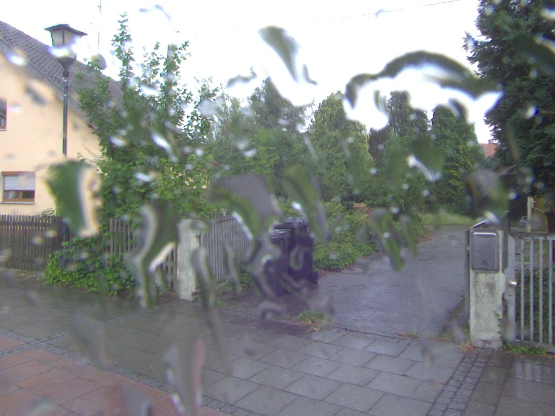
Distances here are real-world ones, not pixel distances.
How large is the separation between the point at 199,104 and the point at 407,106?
33.9 metres

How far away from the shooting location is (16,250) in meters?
8.65

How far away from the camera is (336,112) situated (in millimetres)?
31569

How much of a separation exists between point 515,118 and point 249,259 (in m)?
4.63

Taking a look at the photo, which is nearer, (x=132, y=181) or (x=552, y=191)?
(x=552, y=191)

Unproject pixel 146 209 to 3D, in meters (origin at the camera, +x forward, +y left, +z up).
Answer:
(6.67, 1.96, -0.01)

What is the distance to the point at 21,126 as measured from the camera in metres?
16.4

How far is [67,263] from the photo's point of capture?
25.1 feet

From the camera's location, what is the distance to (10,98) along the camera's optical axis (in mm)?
16465

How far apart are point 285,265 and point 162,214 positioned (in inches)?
75.4

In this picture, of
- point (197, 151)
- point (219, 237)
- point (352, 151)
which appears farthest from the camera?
point (352, 151)

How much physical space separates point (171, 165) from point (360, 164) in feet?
48.1

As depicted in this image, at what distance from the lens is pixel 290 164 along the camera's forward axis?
13.5m

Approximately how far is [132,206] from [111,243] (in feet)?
2.45

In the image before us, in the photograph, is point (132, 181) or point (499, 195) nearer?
point (132, 181)

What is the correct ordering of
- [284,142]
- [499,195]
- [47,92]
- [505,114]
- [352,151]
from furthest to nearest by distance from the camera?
[499,195], [352,151], [47,92], [284,142], [505,114]

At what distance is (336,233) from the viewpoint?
1019cm

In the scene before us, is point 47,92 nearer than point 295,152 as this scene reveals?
No

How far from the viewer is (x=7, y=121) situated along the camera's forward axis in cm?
1862

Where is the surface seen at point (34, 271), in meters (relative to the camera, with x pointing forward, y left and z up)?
(8.34, 4.43, -1.11)

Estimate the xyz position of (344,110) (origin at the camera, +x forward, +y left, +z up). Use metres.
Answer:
(30.58, -4.84, 6.78)

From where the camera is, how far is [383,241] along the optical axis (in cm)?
1056

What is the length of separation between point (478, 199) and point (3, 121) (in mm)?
26295
